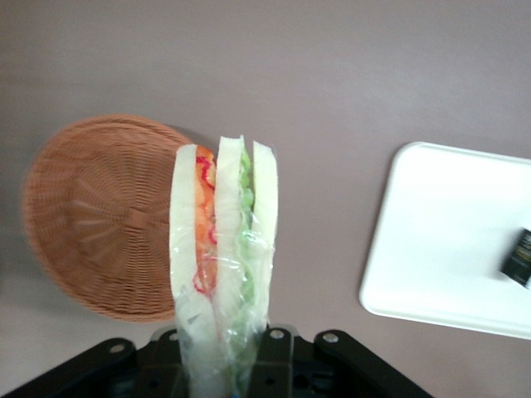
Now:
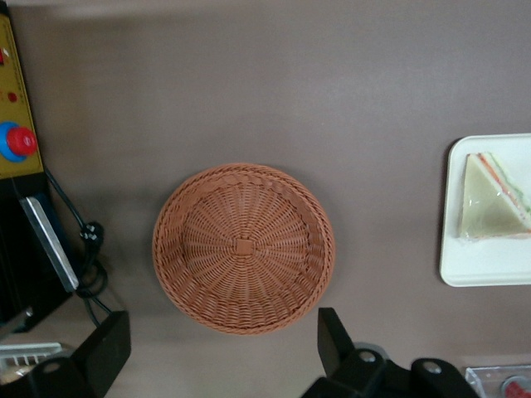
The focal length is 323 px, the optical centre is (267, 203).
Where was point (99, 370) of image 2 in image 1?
on the gripper
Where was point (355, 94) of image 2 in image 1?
[295, 63]
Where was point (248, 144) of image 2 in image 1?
[160, 99]
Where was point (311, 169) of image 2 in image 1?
hidden
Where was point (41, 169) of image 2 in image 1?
out of view
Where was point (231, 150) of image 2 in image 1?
[140, 102]
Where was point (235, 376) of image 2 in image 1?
hidden
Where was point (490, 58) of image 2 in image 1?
[463, 52]
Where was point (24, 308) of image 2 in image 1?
out of view
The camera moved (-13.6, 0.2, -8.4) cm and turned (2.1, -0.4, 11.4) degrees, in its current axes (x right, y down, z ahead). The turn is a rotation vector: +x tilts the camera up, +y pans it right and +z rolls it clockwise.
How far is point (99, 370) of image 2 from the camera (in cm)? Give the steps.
In image 1: it moves with the camera, so can't triangulate
Depth by eye ≈ 11.4 cm
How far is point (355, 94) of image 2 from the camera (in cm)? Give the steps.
In image 1: (295, 63)
Lens distortion: small
With the camera's turn undone = (295, 63) rotated by (-2.1, 0.4, -11.4) degrees = (270, 74)
Shift in x = 270 - 355 = -85 px
Pixels from centre = 270 - 267 = 3 px
Depth = (focal length × move right - pixels from centre × move ahead) / shift = (323 × (-13.6) - 3 × (-8.4)) / (-85) = (-4392.8 - (-25.2)) / (-85) = -4367.6 / (-85) = 51.4 cm
